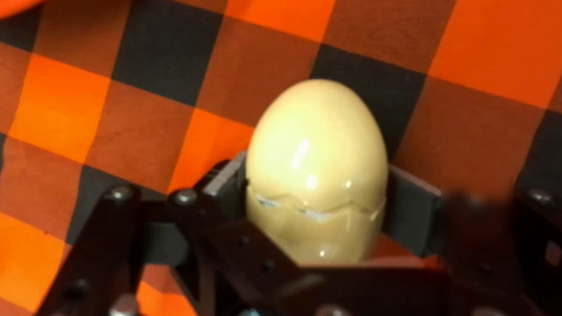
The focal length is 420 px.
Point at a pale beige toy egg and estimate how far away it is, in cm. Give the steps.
Location: (317, 141)
Edges: (245, 172), (388, 172)
Size in the image = 388 - 245 = 143 px
Real size ~ 4.8 cm
Distance from the camera = focal length * real size / size in the image = 420 * 4.8 / 143 = 14.1 cm
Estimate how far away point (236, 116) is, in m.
0.183
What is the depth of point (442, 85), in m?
0.164
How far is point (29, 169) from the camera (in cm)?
20.6
